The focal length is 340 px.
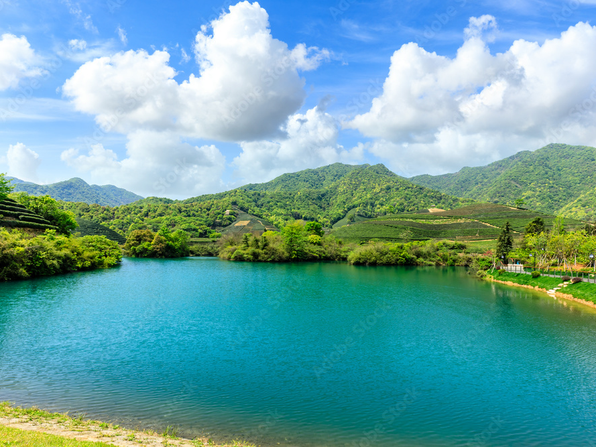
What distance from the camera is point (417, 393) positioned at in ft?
46.3

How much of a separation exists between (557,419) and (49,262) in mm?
54147

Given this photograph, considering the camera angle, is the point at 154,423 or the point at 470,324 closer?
the point at 154,423

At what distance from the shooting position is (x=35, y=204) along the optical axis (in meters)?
67.8

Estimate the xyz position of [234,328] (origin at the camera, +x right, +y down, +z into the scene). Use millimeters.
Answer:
(-4283, 7179, 23286)

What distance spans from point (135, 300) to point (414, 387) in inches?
1040

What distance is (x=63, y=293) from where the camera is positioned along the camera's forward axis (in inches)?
1331

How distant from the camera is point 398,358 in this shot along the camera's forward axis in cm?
1827

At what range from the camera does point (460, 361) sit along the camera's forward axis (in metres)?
17.9

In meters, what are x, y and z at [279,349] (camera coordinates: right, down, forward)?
(-1.05, 7.08, 19.18)

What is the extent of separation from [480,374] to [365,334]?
7700 millimetres

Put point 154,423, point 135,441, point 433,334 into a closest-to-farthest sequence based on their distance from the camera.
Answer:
1. point 135,441
2. point 154,423
3. point 433,334

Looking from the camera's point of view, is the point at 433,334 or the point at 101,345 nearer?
the point at 101,345

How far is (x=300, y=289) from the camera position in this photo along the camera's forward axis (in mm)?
40647

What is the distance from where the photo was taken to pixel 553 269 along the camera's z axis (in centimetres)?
5069

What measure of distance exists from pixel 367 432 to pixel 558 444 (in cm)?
591

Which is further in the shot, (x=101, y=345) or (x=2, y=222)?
(x=2, y=222)

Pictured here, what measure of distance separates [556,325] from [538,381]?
12.9 meters

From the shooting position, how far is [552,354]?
62.6 feet

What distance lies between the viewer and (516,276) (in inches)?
1971

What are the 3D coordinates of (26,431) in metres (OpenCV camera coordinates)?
(-6.79, 5.23, 8.58)

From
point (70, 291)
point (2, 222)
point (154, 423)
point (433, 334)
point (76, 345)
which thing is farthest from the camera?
point (2, 222)

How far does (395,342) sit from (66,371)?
17.2 m
